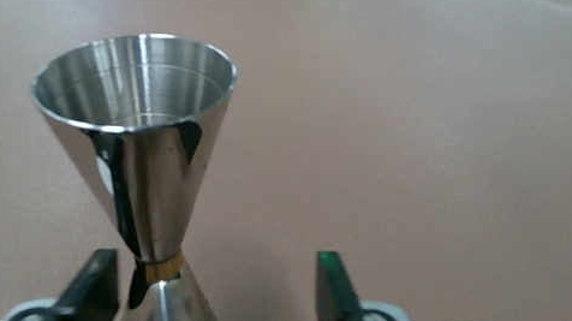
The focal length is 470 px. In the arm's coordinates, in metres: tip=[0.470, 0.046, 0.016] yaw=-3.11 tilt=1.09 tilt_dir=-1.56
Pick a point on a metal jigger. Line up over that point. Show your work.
Metal jigger: pixel (135, 105)
Going straight down, the gripper lands at: (217, 269)
Gap right in the image ≈ -0.022 m
Gap up in the image ≈ 0.003 m
Image right, in the arm's axes = (cos(yaw), sin(yaw)) = (cos(-3.11), sin(-3.11)) = (-1.000, -0.032)
Image up, in the arm's axes = (-sin(yaw), cos(yaw)) = (0.032, -1.000)
Move = gap right × image right + gap up × image up = -0.022 × (-1.000, -0.032) + 0.003 × (0.032, -1.000) = (0.022, -0.002) m
Goal = tip + move = (0.470, 0.046) + (0.022, -0.002) = (0.492, 0.044) m
Distance to move = √(0.022² + (-0.002)²) = 0.022 m
Lined up before the move (within 0.02 m)? 0.022 ≥ 0.02, so no
